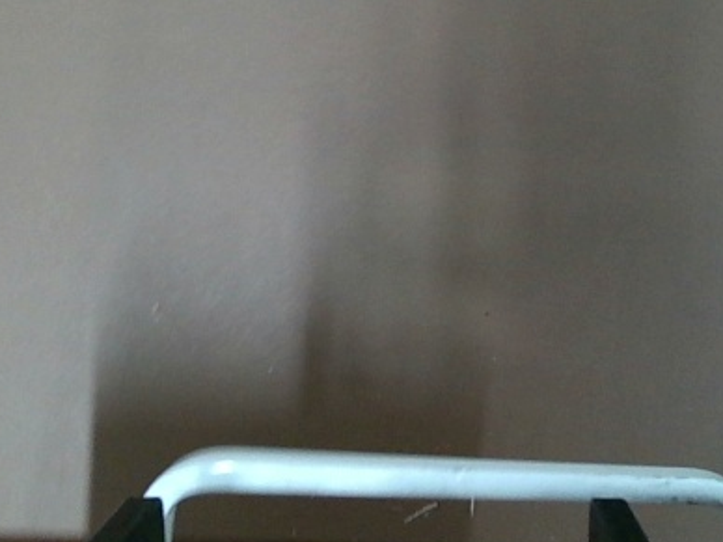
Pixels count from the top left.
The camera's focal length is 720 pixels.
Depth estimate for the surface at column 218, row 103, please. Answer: approximately 323 millimetres
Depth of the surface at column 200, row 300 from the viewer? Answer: approximately 328 millimetres
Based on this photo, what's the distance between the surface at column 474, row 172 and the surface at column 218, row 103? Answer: approximately 118 millimetres
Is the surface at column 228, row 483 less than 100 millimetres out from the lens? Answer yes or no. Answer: no
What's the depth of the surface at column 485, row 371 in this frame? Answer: approximately 334 millimetres
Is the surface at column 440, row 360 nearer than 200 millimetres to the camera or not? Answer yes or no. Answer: no
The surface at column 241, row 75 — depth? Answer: approximately 323 millimetres
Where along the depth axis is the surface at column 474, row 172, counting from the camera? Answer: approximately 328 millimetres
